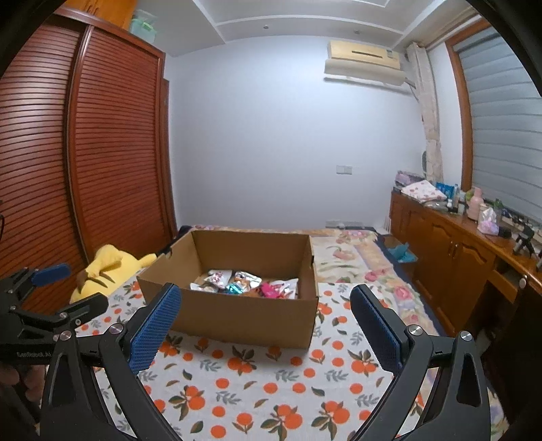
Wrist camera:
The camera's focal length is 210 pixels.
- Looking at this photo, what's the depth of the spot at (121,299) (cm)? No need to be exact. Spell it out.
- Forty-one centimetres.
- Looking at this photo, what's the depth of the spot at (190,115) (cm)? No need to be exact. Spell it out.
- Two hundred one centimetres.
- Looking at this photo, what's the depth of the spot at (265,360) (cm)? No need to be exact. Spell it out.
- Twenty-nine centimetres.
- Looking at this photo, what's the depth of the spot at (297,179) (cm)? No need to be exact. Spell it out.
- Two hundred eleven centimetres.
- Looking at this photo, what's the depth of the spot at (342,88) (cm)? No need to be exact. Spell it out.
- One hundred seventy-two centimetres.
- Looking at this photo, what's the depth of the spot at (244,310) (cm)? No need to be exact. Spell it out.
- Twenty-nine centimetres.
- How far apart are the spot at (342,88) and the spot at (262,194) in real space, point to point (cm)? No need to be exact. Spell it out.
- One hundred forty-seven centimetres.
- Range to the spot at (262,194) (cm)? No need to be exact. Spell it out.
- Two hundred twenty-one centimetres.
